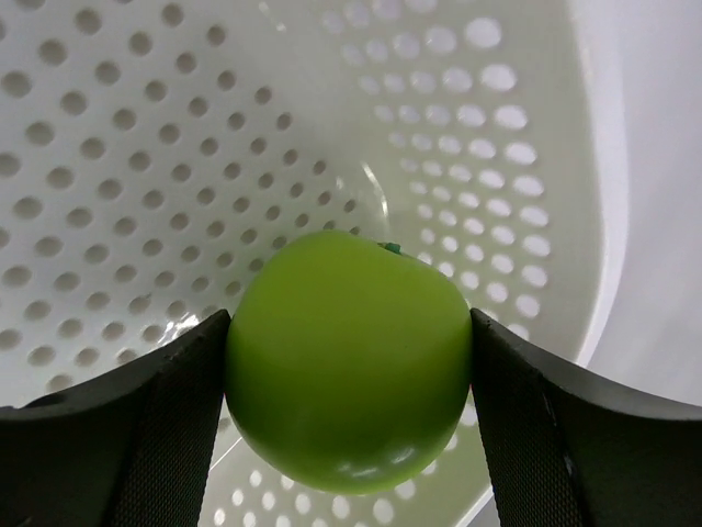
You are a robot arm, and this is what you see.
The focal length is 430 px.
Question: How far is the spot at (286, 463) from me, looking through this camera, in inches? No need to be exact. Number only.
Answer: 4

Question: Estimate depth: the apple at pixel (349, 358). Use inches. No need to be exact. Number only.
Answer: 4

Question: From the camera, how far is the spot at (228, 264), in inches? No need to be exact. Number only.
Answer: 6

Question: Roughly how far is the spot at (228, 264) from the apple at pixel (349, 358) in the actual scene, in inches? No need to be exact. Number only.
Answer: 3

